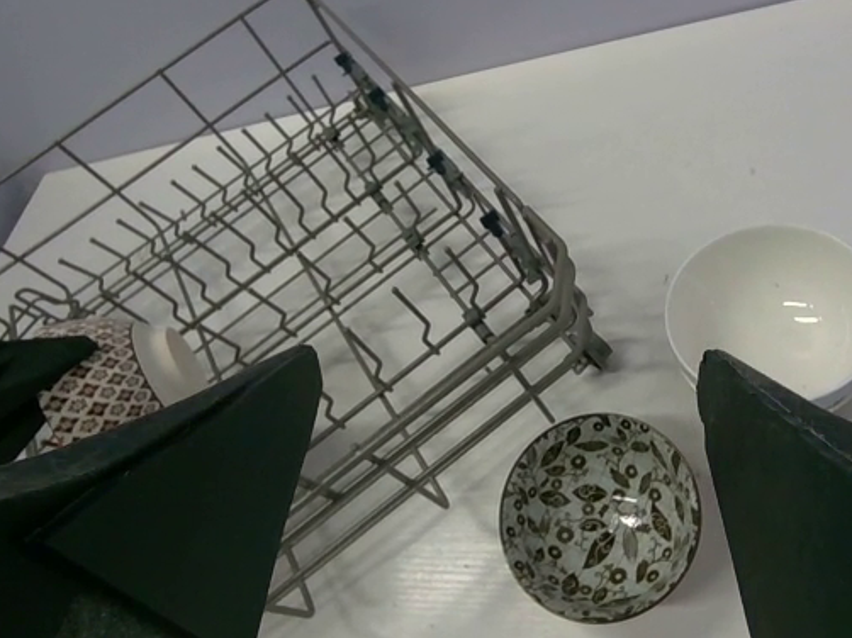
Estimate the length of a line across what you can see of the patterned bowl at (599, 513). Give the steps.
True size ≈ 11.4 cm
Edge pixels: (599, 414), (599, 621)
Size in the image = 621 - 414 = 207 px
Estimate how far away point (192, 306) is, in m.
0.64
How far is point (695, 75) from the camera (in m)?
0.61
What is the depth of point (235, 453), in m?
0.11
